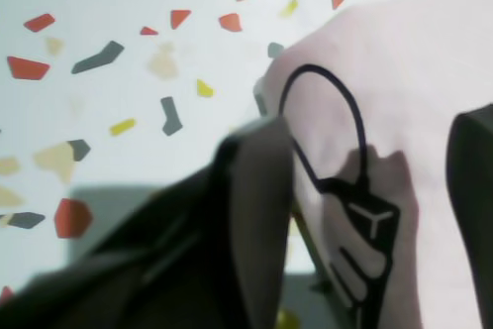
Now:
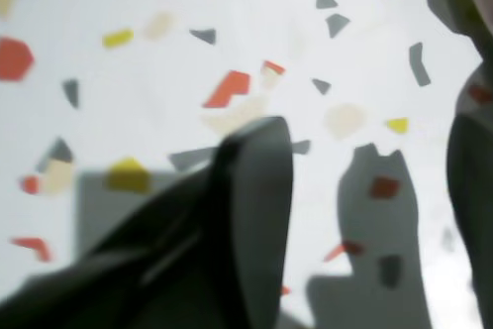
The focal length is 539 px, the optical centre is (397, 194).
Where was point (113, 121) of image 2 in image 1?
hidden
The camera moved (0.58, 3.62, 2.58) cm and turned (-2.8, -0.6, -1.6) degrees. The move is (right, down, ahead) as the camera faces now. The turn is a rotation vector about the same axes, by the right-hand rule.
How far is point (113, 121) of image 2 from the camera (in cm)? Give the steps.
Same point in image 1: hidden, so can't triangulate
Estimated depth ~ 15.8 cm
